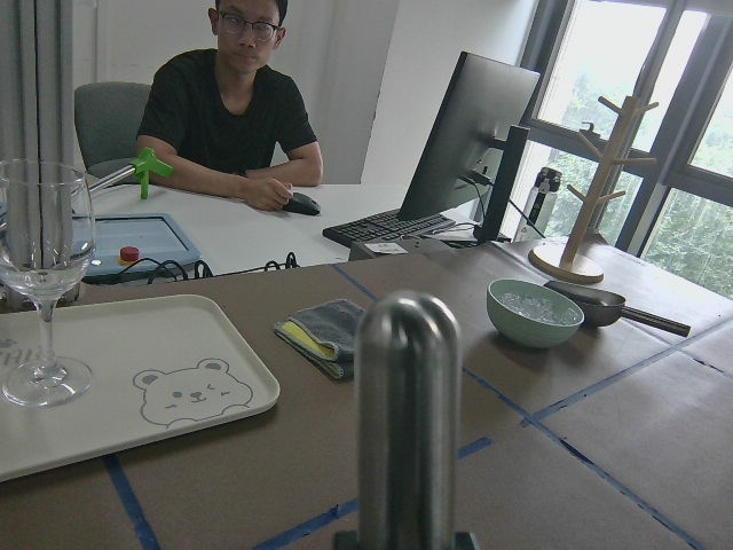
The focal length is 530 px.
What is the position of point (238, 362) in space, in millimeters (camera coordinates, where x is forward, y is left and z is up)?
(561, 135, -89)

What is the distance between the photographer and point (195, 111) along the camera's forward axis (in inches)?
58.74

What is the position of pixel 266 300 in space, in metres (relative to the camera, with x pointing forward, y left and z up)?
(0.700, 0.133, -0.030)

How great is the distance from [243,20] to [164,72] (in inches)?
10.41

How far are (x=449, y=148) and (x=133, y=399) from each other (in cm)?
75.1

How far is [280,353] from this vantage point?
59.7cm

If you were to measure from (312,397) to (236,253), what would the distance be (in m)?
0.599

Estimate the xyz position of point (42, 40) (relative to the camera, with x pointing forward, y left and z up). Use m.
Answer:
(0.480, 0.294, 0.215)

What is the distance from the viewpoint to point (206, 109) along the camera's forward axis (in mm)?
1503

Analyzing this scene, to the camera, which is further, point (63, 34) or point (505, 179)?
point (505, 179)

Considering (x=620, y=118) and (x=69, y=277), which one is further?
(x=620, y=118)

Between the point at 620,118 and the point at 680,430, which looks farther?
the point at 620,118

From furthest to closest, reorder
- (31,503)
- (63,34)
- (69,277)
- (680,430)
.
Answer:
(680,430) → (63,34) → (69,277) → (31,503)

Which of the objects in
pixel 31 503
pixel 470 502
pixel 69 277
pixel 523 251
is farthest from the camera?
pixel 523 251

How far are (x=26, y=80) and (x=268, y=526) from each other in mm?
446

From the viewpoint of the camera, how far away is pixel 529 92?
4.223ft

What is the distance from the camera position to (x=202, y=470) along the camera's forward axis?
16.76 inches

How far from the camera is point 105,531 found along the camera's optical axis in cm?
36.1

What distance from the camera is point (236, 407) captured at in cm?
49.8

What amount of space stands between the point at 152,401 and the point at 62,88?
308 millimetres

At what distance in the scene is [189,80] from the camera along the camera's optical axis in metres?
1.471

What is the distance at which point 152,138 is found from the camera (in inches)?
54.34

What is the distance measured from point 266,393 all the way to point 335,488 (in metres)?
0.128
